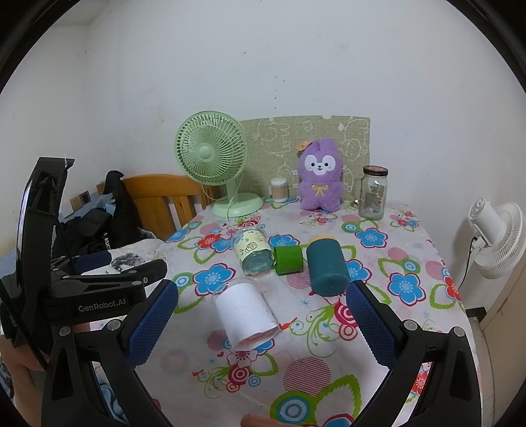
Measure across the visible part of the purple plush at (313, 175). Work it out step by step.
Real size ≈ 12.4 cm
Edges: (299, 176), (340, 174)
Apparent size = √((340 - 299)² + (176 - 174)²) = 41 px
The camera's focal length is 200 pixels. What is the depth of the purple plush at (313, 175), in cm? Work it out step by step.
Distance = focal length × real size / apparent size = 200 × 12.4 / 41 = 60.5 cm
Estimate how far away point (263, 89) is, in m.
0.566
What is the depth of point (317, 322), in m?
0.269
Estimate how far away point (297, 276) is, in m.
0.364
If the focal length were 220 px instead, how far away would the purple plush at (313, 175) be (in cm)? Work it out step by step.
Distance = focal length × real size / apparent size = 220 × 12.4 / 41 = 66.5 cm
